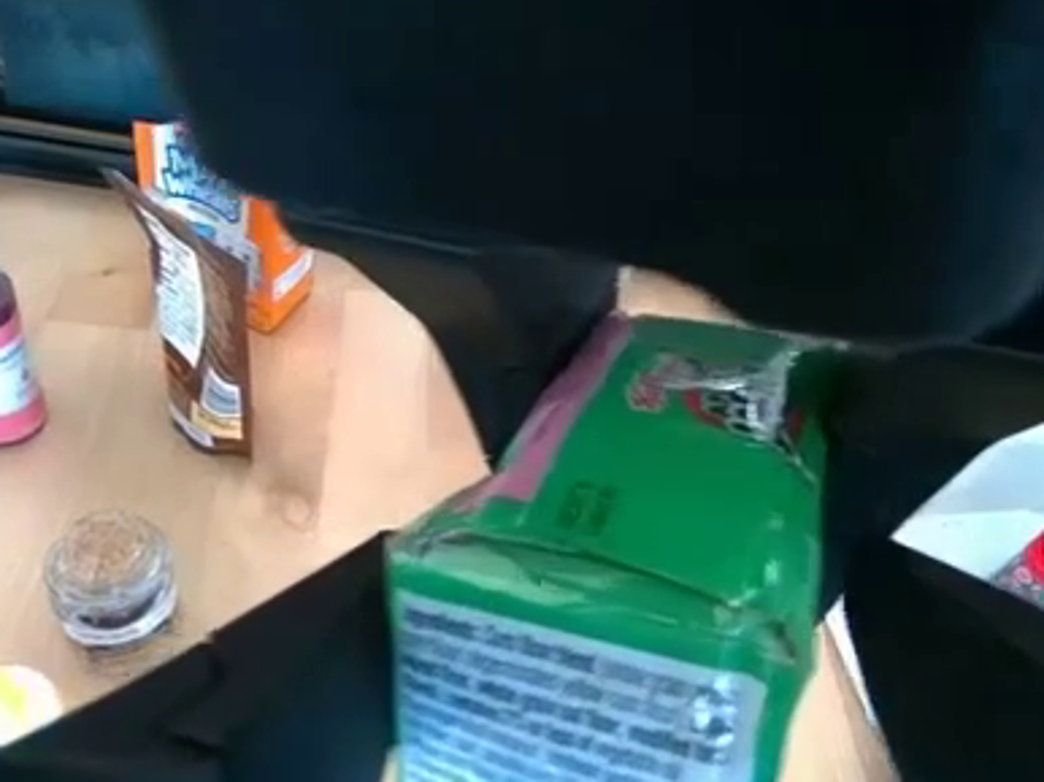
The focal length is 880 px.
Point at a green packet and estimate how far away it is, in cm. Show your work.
Location: (607, 580)
Edges: (393, 614), (812, 614)
Size in pixels = 812 - 393 = 419 px
Real size ~ 4.0 cm
Depth = focal length * real size / size in pixels = 880 * 4.0 / 419 = 8.4 cm
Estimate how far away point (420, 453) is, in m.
0.428
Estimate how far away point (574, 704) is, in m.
0.082
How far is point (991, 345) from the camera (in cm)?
8.5
